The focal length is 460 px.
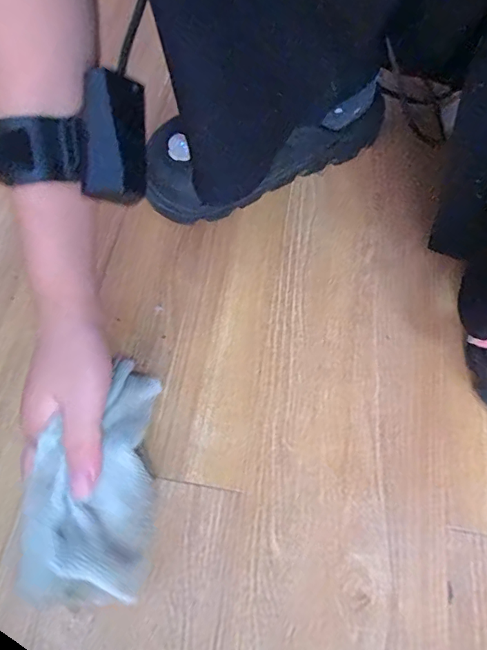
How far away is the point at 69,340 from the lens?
0.264 metres

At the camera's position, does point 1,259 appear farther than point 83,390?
Yes

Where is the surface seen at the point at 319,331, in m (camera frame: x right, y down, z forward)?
(0.064, 0.006, 0.384)

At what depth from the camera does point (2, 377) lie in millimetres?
354

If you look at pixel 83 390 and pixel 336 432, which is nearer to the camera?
pixel 83 390

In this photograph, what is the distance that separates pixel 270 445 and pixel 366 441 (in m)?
0.074

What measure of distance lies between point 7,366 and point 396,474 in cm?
30.9

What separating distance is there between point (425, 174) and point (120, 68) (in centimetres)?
31.0

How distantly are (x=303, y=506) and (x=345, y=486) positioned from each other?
0.115ft

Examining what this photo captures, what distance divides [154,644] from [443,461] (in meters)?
0.235

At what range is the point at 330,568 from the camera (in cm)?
31.0

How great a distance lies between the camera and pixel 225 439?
0.341 metres

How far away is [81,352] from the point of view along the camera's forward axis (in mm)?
264

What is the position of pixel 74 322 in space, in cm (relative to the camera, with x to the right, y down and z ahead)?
(-9.8, -0.1, 26.5)

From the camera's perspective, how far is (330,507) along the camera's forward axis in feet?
1.067

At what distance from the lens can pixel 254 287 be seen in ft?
1.307

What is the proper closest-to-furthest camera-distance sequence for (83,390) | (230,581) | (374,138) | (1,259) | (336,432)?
(83,390) < (230,581) < (336,432) < (1,259) < (374,138)

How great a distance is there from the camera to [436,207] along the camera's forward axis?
430 mm

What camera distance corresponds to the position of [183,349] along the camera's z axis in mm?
371

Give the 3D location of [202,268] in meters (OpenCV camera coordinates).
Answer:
(-0.036, -0.050, 0.405)

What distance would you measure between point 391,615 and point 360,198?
0.352 metres

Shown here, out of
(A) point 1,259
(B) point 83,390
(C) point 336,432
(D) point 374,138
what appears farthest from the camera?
(D) point 374,138

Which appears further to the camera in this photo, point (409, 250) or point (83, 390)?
point (409, 250)
